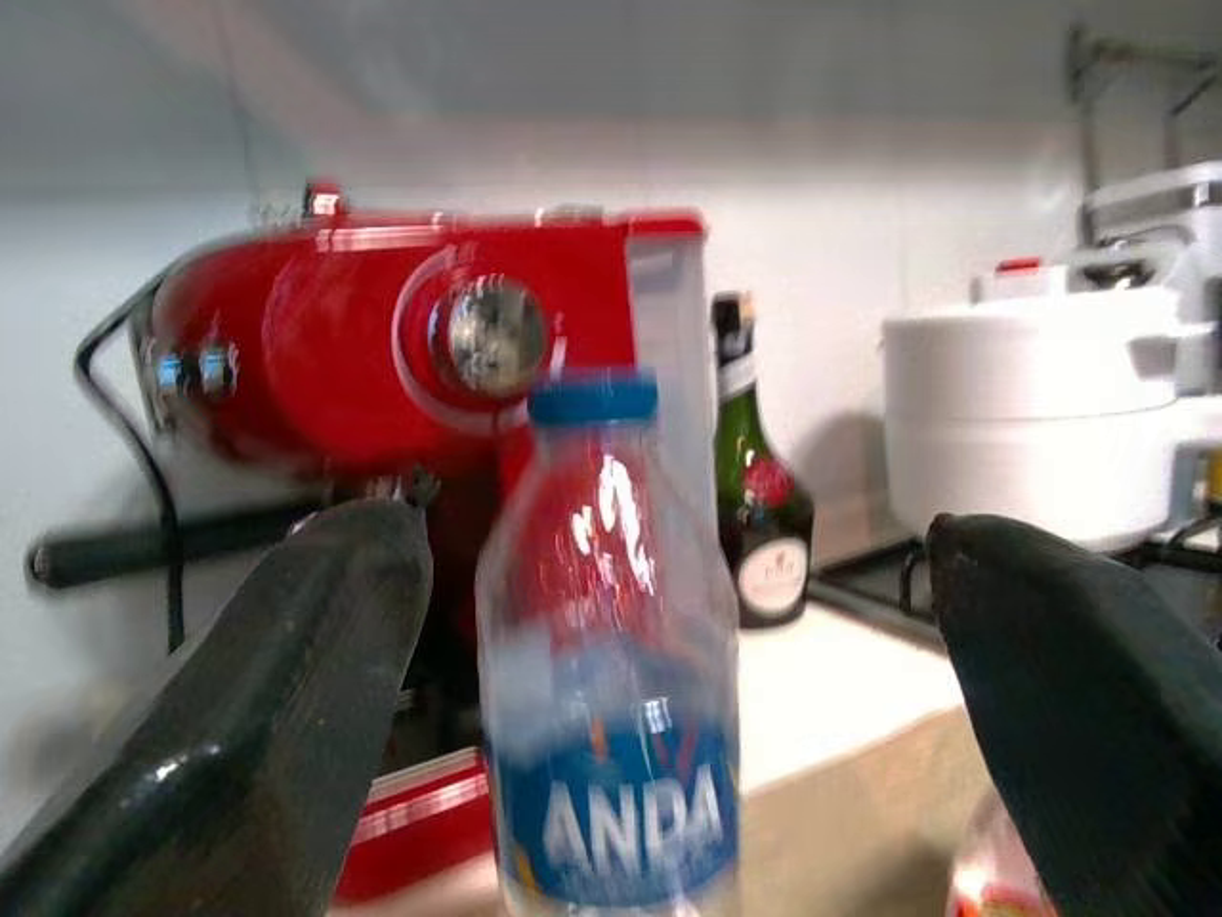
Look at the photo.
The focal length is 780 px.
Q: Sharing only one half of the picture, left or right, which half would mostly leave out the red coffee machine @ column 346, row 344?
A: Right.
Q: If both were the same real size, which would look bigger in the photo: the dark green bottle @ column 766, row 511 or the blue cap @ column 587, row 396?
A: The blue cap.
